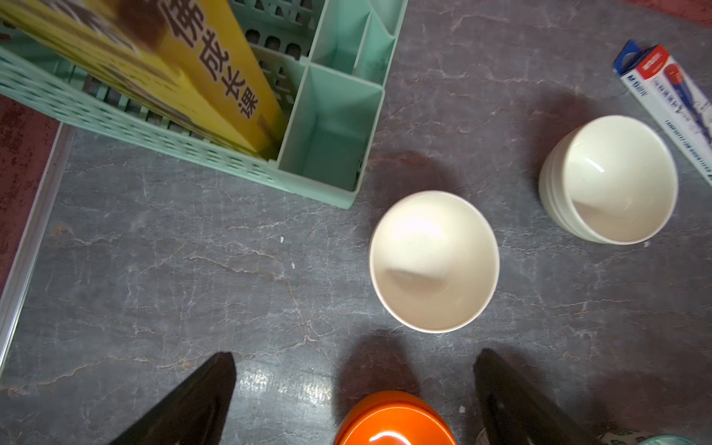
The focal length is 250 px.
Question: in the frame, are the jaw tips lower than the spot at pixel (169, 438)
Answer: no

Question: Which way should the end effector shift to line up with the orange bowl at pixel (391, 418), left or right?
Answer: right

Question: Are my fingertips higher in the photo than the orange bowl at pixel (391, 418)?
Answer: yes

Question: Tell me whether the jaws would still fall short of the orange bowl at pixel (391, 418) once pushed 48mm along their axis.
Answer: yes

